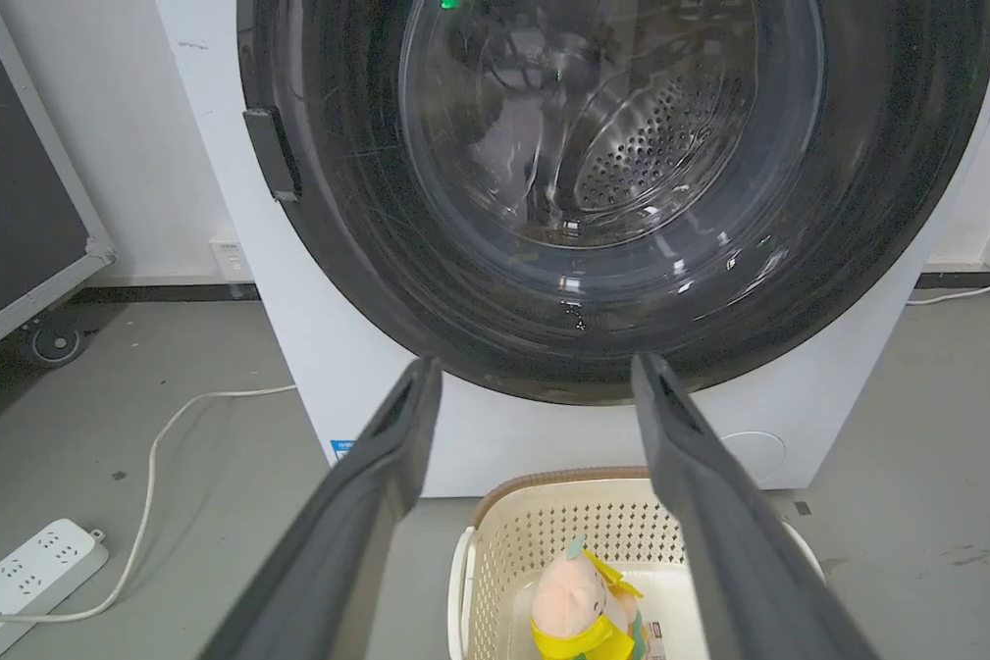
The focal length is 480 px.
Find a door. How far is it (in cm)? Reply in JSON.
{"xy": [535, 366], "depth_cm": 43.1}
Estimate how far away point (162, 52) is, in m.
0.776
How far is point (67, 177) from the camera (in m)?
0.851
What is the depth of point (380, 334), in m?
0.457
